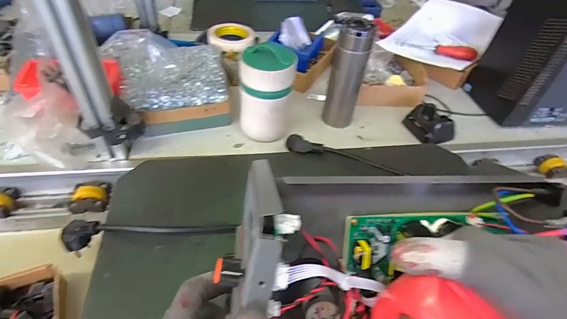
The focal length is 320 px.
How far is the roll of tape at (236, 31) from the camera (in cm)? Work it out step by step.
Opposite edges: (206, 34), (256, 36)
True size ≈ 11.8 cm
Apparent size = √((256 − 206)² + (36 − 34)²) = 50 px
Distance = focal length × true size ÷ apparent size = 320 × 11.8 ÷ 50 = 75.5 cm
